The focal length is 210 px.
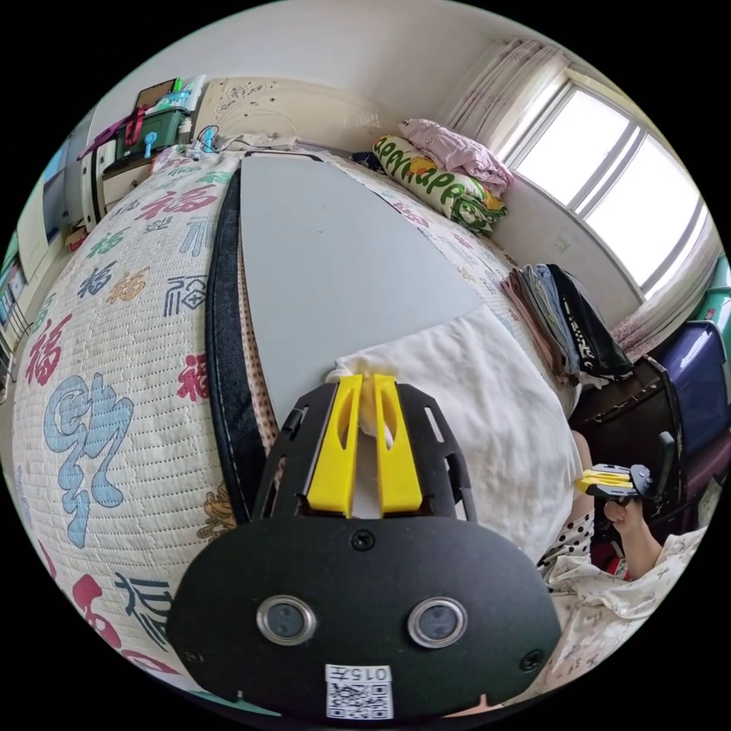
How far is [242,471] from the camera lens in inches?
6.91

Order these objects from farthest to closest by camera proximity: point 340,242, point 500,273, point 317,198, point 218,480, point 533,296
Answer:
1. point 500,273
2. point 533,296
3. point 317,198
4. point 340,242
5. point 218,480

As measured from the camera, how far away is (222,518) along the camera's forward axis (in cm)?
15.3

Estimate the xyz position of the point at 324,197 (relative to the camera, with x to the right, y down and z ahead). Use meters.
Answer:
(-0.142, -0.571, 0.556)

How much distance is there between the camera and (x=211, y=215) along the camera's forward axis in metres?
0.36

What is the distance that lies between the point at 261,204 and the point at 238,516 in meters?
0.65

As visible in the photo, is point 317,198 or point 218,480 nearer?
point 218,480

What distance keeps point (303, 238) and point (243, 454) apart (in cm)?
40.9

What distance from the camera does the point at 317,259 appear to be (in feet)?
1.18

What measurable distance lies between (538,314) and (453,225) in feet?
3.02

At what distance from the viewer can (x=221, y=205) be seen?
0.39m

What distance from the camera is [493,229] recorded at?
1.52 meters

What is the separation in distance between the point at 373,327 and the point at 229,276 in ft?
0.80

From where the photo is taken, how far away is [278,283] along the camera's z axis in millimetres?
298

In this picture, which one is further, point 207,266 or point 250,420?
point 207,266

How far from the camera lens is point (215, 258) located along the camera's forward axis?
0.29m

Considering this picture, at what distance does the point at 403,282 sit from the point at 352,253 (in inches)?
4.81

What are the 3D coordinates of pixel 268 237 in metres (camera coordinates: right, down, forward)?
(-0.197, -0.269, 0.351)

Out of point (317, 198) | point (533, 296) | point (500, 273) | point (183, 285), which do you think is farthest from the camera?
point (500, 273)

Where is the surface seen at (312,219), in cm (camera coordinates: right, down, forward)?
(-13.5, -37.6, 44.0)

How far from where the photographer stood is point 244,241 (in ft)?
1.06

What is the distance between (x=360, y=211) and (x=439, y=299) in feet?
1.39

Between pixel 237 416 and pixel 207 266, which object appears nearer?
pixel 237 416
